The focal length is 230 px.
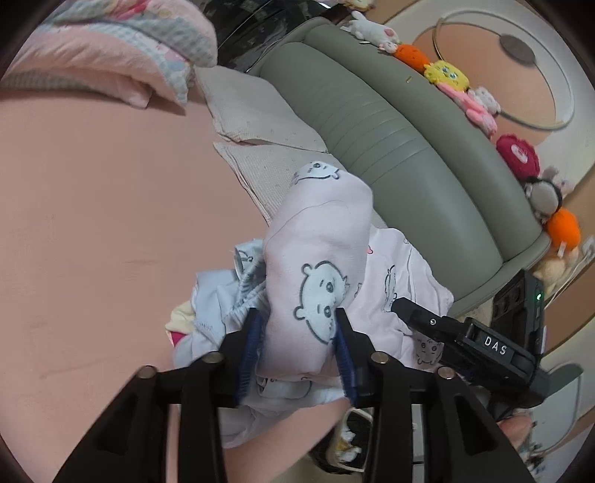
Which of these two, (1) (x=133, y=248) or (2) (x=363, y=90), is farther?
(2) (x=363, y=90)

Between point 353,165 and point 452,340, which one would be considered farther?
point 353,165

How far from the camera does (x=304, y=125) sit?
75.9cm

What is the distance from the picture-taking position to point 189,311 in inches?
8.95

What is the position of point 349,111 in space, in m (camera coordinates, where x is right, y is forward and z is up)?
(0.197, 0.700, 0.513)

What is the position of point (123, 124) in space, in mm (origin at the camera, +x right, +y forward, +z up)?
(-362, 323, 270)

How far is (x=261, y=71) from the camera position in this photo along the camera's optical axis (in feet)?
2.843

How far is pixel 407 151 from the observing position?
2.038ft

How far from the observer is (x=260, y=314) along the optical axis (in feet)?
0.369

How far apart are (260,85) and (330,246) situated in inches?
39.16

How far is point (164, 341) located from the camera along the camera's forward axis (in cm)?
22.5

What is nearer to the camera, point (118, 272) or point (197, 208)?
point (118, 272)

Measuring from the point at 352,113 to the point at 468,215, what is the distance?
524 mm

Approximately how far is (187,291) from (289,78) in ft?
3.230

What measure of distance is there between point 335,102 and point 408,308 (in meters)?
0.823

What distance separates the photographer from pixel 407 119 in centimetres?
63.5

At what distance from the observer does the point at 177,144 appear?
405mm
